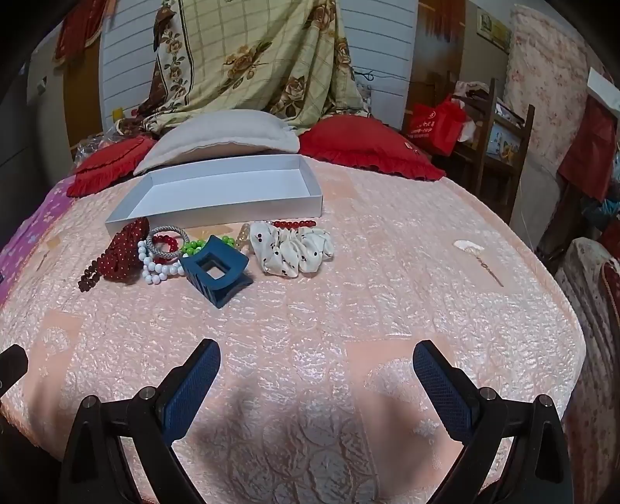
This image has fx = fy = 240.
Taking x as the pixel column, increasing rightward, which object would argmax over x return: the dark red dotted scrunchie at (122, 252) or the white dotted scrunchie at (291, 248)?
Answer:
The white dotted scrunchie
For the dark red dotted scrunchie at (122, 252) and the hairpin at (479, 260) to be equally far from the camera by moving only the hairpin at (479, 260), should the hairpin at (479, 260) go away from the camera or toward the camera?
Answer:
Toward the camera
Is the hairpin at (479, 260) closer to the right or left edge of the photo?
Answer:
Right
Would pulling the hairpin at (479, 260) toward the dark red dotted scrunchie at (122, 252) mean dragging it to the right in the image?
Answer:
No
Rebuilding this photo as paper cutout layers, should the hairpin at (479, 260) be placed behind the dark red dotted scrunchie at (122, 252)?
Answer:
Yes
